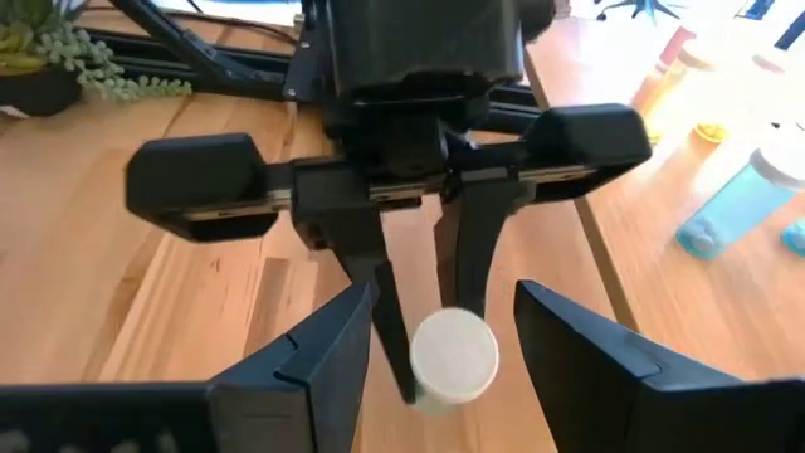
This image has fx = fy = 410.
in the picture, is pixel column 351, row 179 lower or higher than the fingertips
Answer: higher
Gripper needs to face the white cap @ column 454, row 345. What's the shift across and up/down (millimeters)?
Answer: 3 right; 21 down
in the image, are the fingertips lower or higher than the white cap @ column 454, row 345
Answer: higher
